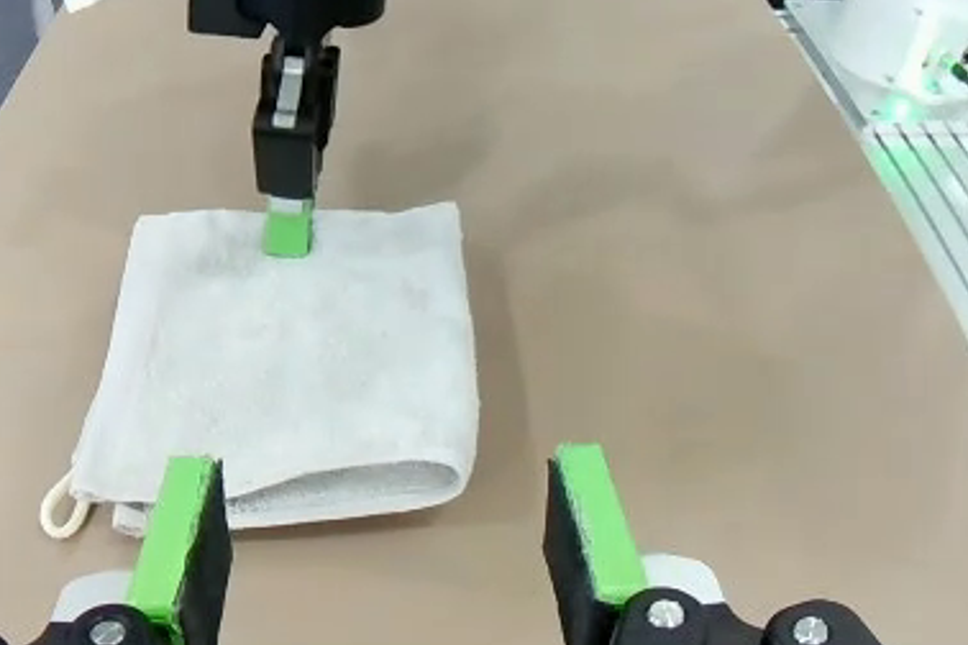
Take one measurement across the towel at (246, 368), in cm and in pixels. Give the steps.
Actual span ≈ 18.1 cm
Endpoints: (104, 375), (475, 357)
Apparent span = √((475 - 104)² + (375 - 357)²) = 371 px
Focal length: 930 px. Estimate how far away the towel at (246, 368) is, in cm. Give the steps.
Depth = focal length · actual span / apparent span = 930 · 18.1 / 371 = 45.4 cm
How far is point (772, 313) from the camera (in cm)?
44.5
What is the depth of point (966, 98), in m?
0.779
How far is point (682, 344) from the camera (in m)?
0.435
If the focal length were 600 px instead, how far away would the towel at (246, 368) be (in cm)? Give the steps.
Depth = focal length · actual span / apparent span = 600 · 18.1 / 371 = 29.3 cm
